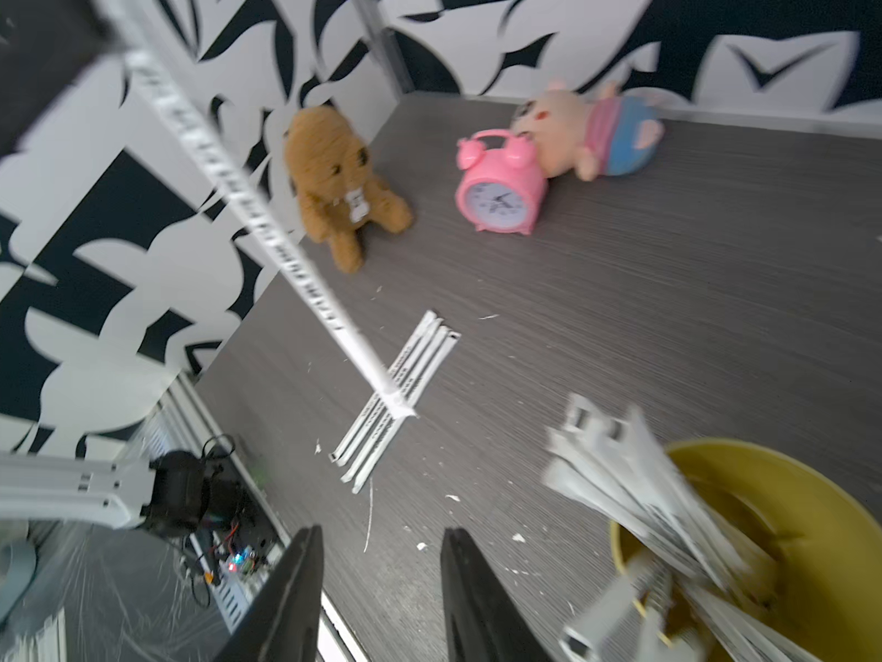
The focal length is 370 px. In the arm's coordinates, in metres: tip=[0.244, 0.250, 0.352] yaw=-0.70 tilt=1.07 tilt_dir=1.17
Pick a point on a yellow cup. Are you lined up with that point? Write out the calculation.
Yellow cup: pixel (773, 486)
Going straight down, the gripper lands at: (555, 563)
Error right in the image ≈ 0.145 m
Error up in the image ≈ 0.037 m
Image right, in the arm's axes = (cos(yaw), sin(yaw)) = (cos(-0.70), sin(-0.70)) = (0.765, -0.644)
Image up, in the arm's axes = (-sin(yaw), cos(yaw)) = (0.644, 0.765)
Move = error right × image right + error up × image up = 0.145 × (0.765, -0.644) + 0.037 × (0.644, 0.765) = (0.135, -0.065) m
Target = tip + move = (0.244, 0.250) + (0.135, -0.065) = (0.379, 0.185) m
Length of the move = √(0.135² + (-0.065)²) = 0.150 m
Lined up (within 0.02 m)? 0.150 ≥ 0.02, so no
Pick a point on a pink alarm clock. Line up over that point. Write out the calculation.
Pink alarm clock: pixel (501, 191)
Going straight down, the gripper lands at: (555, 563)
Error right in the image ≈ 0.023 m, ignoring height (the point only appears left of the landing spot because of the viewpoint)
Error up in the image ≈ 0.370 m
Image right, in the arm's axes = (cos(yaw), sin(yaw)) = (cos(-0.70), sin(-0.70)) = (0.765, -0.644)
Image up, in the arm's axes = (-sin(yaw), cos(yaw)) = (0.644, 0.765)
Move = error right × image right + error up × image up = 0.023 × (0.765, -0.644) + 0.370 × (0.644, 0.765) = (0.256, 0.268) m
Target = tip + move = (0.244, 0.250) + (0.256, 0.268) = (0.500, 0.518) m
Length of the move = √(0.256² + 0.268²) = 0.371 m
Already lined up (within 0.02 m)? 0.371 ≥ 0.02, so no
